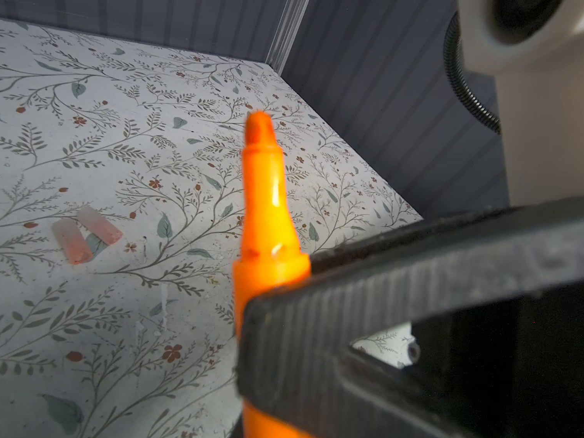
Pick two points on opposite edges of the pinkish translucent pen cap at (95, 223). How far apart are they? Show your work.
Real span ≈ 4.5 cm
Edges: (79, 210), (117, 240)
Span in pixels = sqrt((117 - 79)^2 + (240 - 210)^2) = 48 px
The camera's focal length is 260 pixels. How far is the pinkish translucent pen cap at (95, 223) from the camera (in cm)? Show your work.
Depth = focal length * real span / span in pixels = 260 * 4.5 / 48 = 24.4 cm
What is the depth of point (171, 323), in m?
0.225
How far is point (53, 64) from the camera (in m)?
0.337
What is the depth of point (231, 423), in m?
0.203
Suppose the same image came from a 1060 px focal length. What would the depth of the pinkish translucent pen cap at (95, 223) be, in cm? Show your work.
Depth = focal length * real span / span in pixels = 1060 * 4.5 / 48 = 99.4 cm
